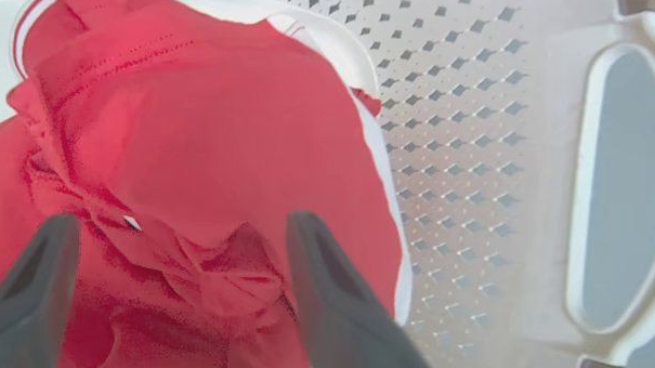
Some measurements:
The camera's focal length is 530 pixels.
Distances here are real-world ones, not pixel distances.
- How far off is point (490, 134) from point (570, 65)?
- About 4.5 centimeters apart.
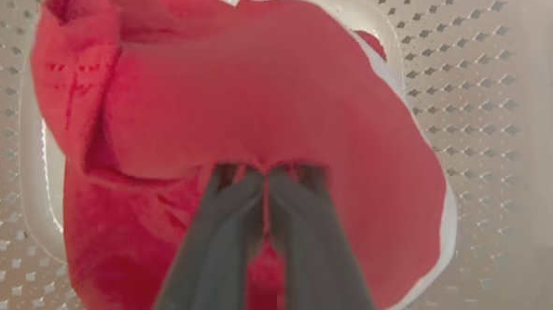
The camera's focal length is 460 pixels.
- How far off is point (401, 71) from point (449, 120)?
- About 5.2 centimeters apart.
